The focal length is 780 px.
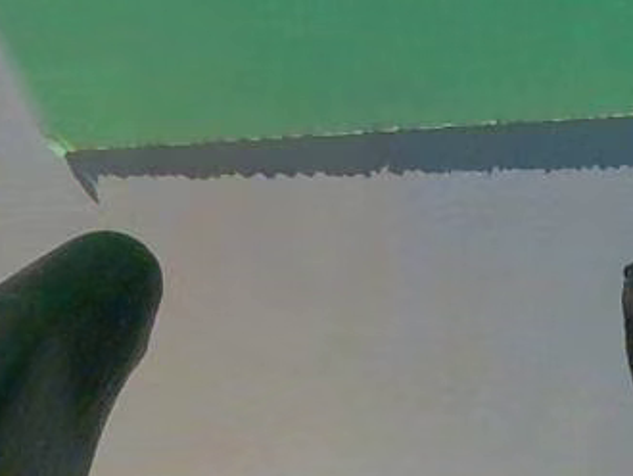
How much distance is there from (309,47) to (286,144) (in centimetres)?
3.7

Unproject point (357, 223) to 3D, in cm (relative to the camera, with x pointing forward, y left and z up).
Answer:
(24.6, -1.3, 0.5)

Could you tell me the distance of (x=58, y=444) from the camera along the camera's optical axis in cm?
7.6

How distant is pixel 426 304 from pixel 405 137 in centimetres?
8.4

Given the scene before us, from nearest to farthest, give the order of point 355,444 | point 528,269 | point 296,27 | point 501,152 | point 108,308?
1. point 108,308
2. point 296,27
3. point 501,152
4. point 528,269
5. point 355,444

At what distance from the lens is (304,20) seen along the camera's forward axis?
180 mm

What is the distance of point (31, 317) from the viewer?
7.6 cm

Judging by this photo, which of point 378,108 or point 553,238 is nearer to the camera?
point 378,108

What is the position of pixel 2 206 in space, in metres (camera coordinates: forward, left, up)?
(0.240, 0.097, 0.010)

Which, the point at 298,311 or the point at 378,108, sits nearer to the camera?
the point at 378,108

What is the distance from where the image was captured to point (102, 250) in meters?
0.096

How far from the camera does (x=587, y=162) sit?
0.725 feet

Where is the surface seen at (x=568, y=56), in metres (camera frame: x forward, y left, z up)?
(0.187, -0.061, 0.044)

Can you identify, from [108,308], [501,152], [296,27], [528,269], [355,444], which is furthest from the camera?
[355,444]

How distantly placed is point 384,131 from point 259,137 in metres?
0.034

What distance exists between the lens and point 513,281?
0.874ft

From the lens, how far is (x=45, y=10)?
0.179 m

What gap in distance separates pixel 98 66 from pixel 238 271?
95mm

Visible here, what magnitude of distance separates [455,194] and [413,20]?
2.71 inches

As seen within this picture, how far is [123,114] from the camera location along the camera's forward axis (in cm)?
20.4

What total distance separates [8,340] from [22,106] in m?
0.151

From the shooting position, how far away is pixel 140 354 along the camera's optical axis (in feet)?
0.334

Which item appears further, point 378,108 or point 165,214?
point 165,214
